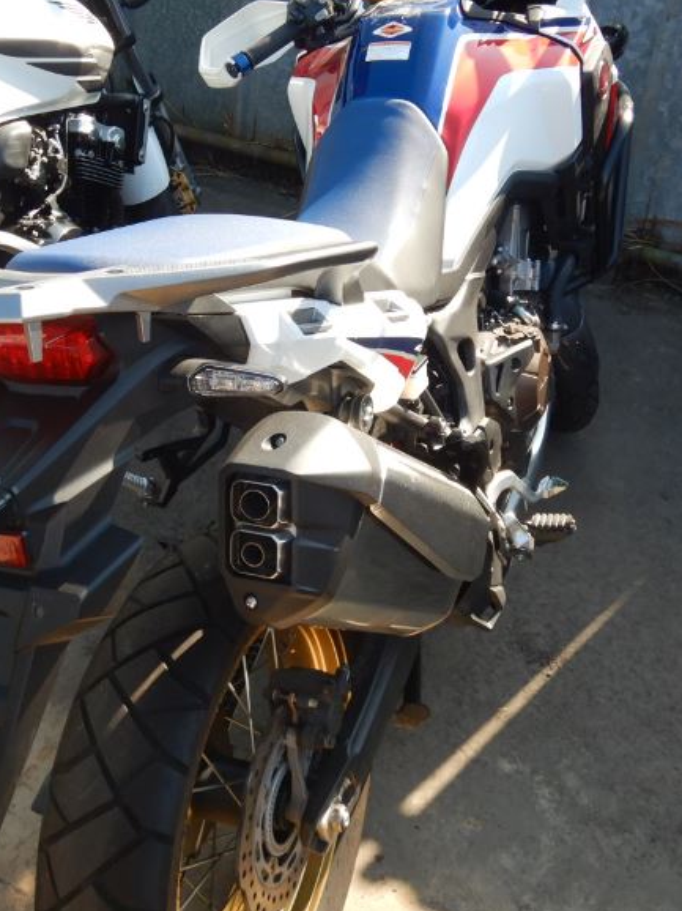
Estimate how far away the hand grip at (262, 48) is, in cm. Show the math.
Opposite edges: (228, 74), (303, 22)
Actual size ≈ 14.5 cm
Apparent size = √((303 - 228)² + (74 - 22)²) = 91 px
Focal length ≈ 1120 px
Distance = focal length × actual size / apparent size = 1120 × 14.5 / 91 = 178.5 cm
